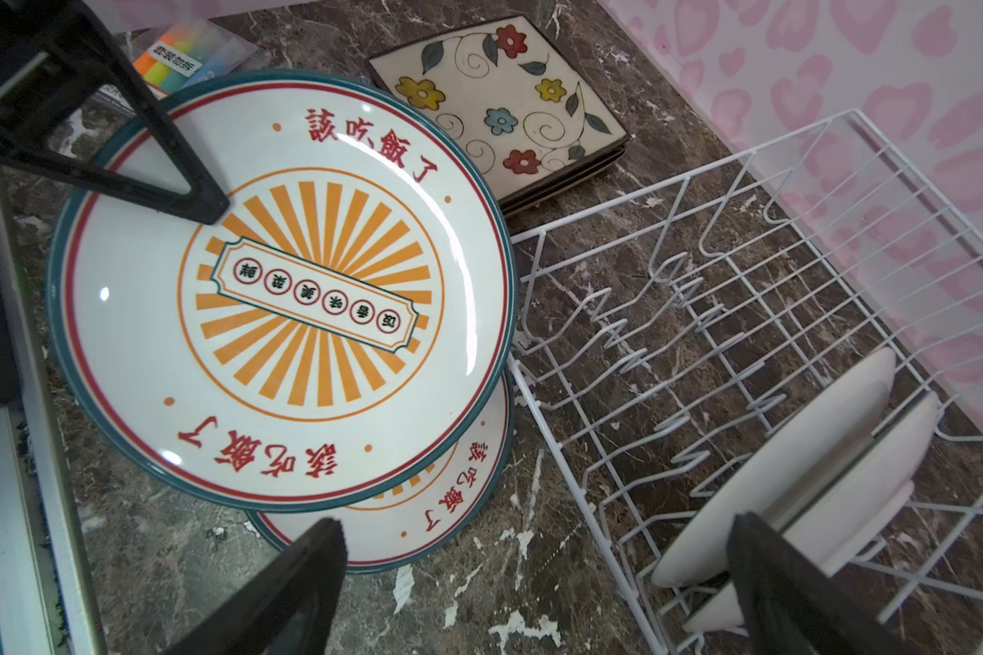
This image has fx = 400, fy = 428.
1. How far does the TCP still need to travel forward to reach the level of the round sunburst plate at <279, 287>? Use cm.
12.7
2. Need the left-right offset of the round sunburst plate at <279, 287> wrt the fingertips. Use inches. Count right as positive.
-5.1
